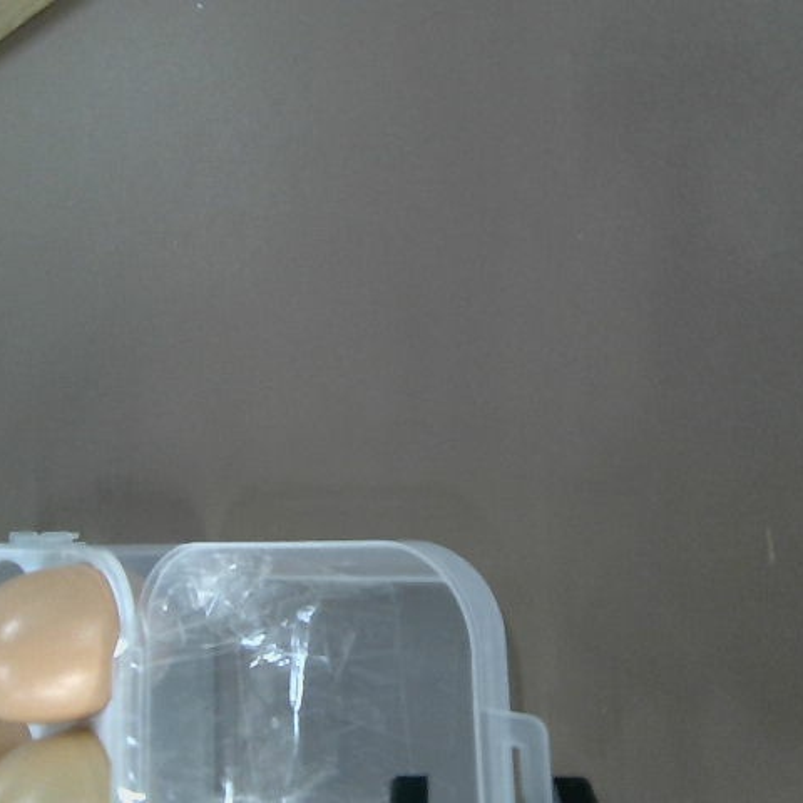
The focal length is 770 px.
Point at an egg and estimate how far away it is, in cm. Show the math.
Position in the image: (30, 651)
Opposite edges: (21, 575), (47, 723)
Apparent size = sqrt((47 - 21)**2 + (723 - 575)**2) = 150 px
Actual size ~ 4.1 cm
Distance = focal length * actual size / apparent size = 770 * 4.1 / 150 = 21.0 cm
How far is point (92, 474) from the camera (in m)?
0.287
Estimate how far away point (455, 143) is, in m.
0.208
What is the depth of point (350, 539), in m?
0.217
